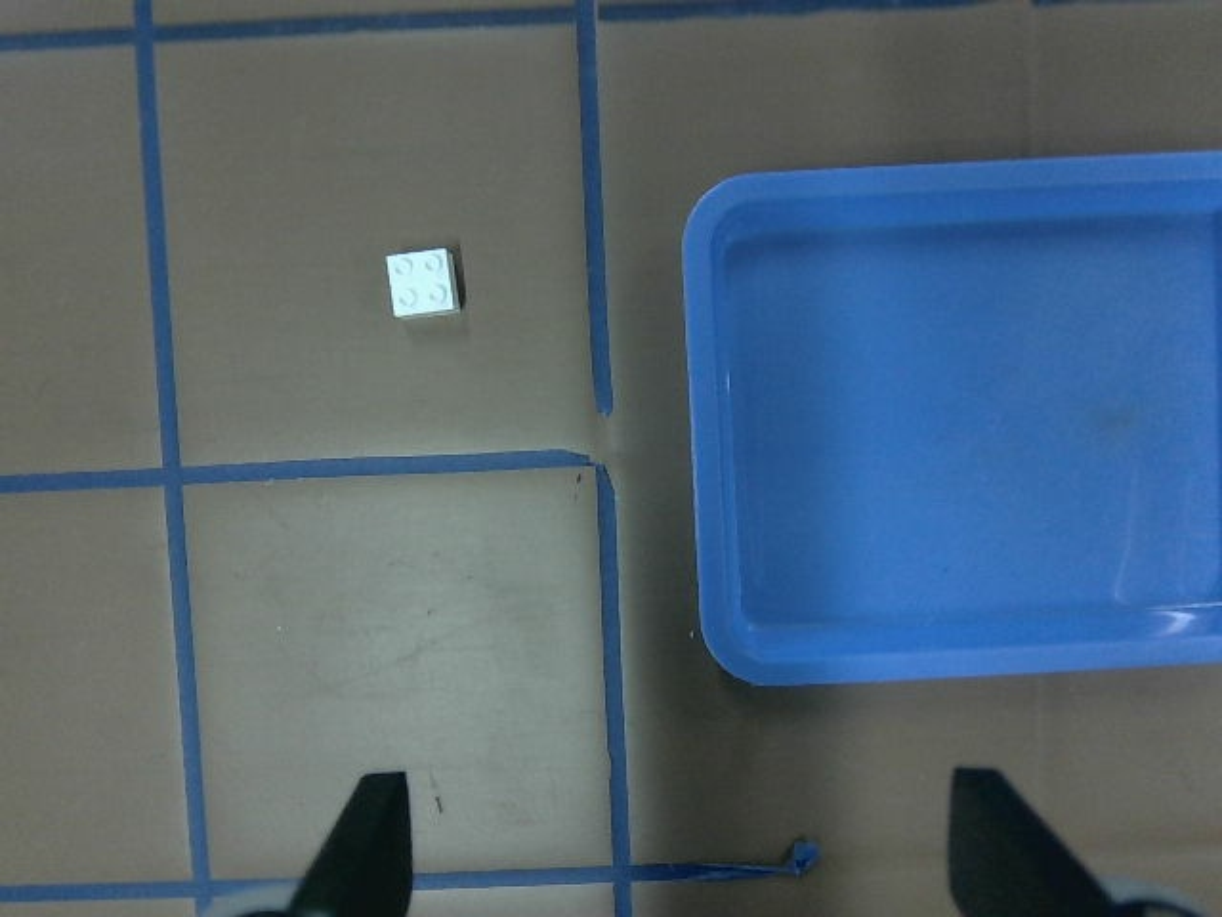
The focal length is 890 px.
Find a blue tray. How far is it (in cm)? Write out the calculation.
Location: (951, 363)
Edges: (950, 164), (974, 673)
Apparent size = √((974 - 950)² + (673 - 164)²) = 510 px
True size ≈ 26.2 cm
Distance from the camera = focal length × true size / apparent size = 890 × 26.2 / 510 = 45.7 cm
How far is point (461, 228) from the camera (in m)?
0.483
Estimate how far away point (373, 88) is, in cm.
47.9
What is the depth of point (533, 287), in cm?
48.5
